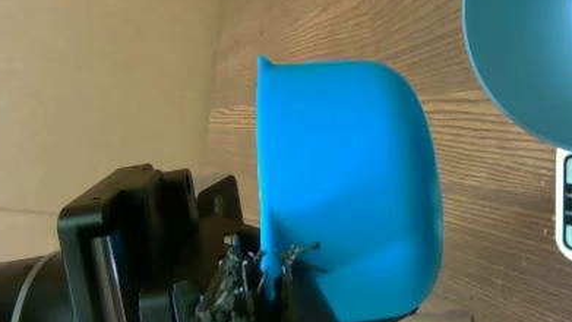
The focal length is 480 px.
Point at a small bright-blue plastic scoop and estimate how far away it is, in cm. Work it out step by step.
Pixel: (347, 164)
Endpoints: (260, 192), (437, 185)
Apparent span = √((437 - 260)² + (192 - 185)²) = 177 px
Physical span ≈ 4.5 cm
Distance = focal length · physical span / apparent span = 480 · 4.5 / 177 = 12.2 cm
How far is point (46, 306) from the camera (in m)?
0.138
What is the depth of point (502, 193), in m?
0.335
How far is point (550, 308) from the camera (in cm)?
29.3
